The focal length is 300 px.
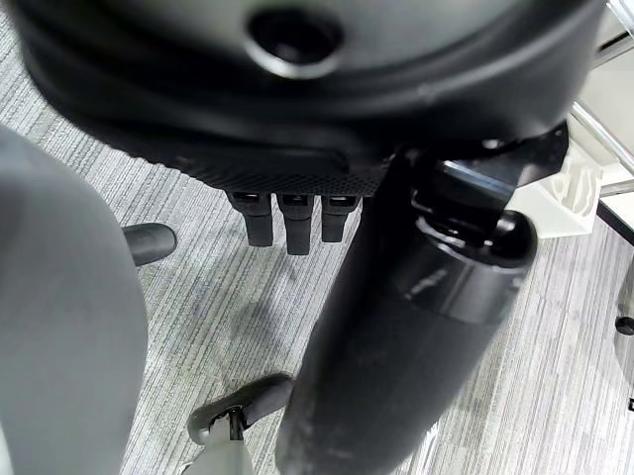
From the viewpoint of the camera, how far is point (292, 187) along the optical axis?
83 mm

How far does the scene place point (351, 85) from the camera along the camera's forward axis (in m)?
0.049

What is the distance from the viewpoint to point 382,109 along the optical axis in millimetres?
52

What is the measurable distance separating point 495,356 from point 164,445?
794mm

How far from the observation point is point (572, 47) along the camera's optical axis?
0.142 ft

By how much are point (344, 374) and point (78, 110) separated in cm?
7.9

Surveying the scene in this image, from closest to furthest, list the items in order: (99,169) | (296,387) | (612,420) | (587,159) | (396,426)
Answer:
(396,426) < (296,387) < (99,169) < (587,159) < (612,420)

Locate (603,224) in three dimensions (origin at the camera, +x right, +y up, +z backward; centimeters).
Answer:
(92.9, 8.7, -99.7)

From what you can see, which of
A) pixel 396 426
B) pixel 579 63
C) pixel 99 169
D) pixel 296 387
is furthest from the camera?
pixel 99 169

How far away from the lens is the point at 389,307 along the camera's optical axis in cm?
6.4

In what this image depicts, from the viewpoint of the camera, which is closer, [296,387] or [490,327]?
[490,327]

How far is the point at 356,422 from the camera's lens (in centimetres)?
7.7

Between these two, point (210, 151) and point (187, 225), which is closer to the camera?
point (210, 151)

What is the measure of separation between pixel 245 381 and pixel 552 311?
0.885 m

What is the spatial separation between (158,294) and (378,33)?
2.047 ft

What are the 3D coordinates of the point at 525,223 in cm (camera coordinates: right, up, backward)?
(4.2, 0.6, -6.3)

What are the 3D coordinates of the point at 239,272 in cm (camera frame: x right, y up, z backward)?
(-18.6, -4.7, -61.3)

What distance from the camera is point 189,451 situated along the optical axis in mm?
571

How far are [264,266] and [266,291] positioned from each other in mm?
53

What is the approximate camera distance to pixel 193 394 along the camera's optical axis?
1.894 feet

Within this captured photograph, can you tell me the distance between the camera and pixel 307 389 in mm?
88

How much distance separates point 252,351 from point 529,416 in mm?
798

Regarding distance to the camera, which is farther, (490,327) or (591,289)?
(591,289)
